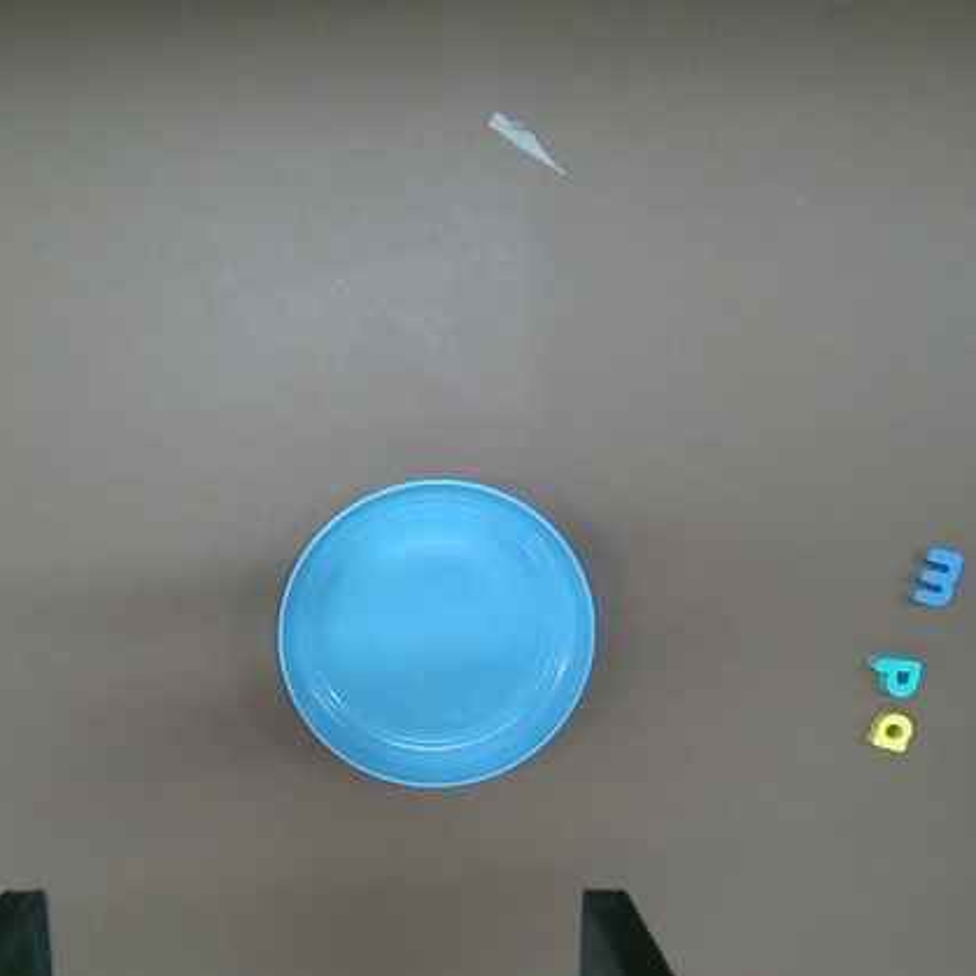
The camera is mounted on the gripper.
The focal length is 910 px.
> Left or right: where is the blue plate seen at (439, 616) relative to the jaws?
right
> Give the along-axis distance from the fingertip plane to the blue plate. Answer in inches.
about 16.3in
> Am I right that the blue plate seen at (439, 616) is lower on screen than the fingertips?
no
